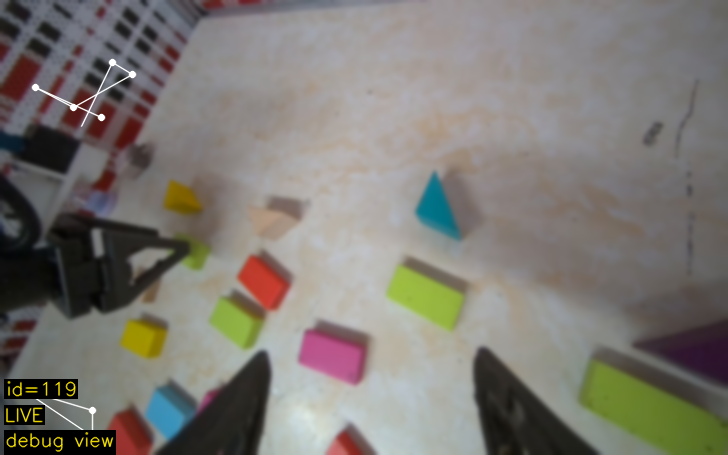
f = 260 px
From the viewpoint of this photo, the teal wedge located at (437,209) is 213 mm away.
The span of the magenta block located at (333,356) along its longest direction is 62 mm.
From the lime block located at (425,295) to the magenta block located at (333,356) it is 97 mm.
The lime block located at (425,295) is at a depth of 212 mm.
